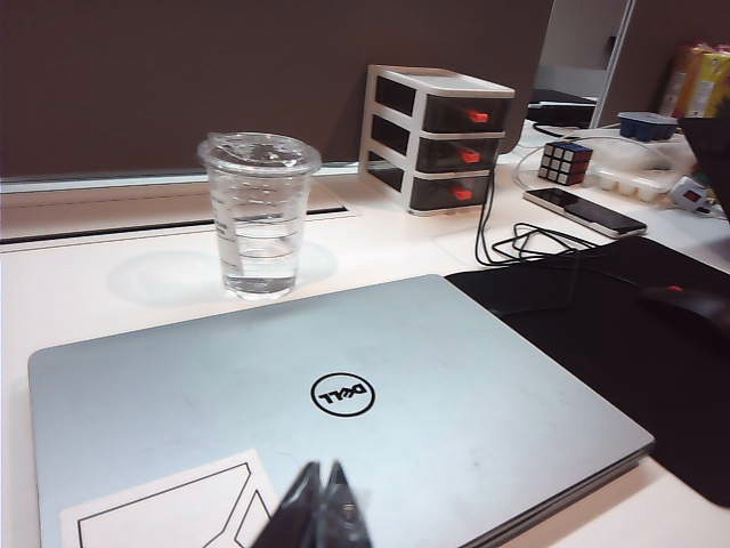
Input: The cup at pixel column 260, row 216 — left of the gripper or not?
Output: yes
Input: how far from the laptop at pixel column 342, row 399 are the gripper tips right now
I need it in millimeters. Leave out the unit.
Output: 225
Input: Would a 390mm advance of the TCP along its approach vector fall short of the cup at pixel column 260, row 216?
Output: no
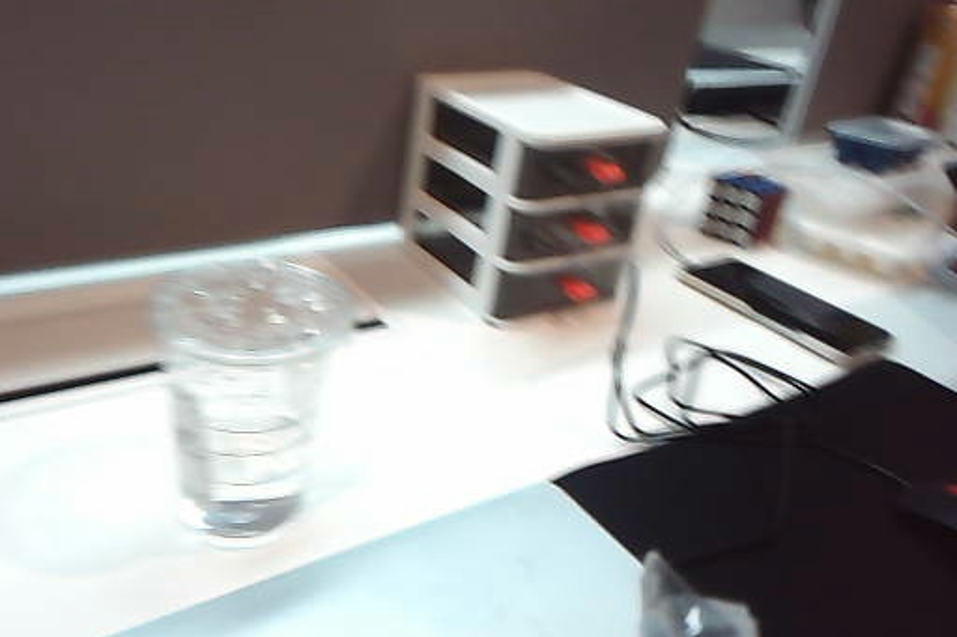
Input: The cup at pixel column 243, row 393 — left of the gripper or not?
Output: yes
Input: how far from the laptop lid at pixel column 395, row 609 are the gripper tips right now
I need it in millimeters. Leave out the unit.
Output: 293
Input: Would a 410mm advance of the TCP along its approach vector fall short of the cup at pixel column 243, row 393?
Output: no
